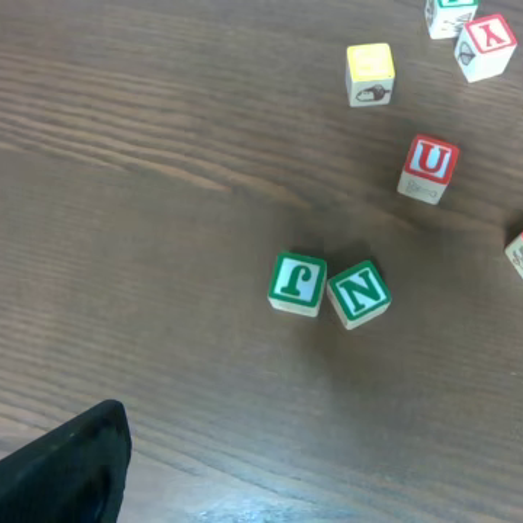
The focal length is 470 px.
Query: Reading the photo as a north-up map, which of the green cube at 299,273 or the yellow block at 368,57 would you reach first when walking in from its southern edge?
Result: The green cube
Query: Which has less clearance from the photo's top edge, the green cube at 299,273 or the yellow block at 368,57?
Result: The yellow block
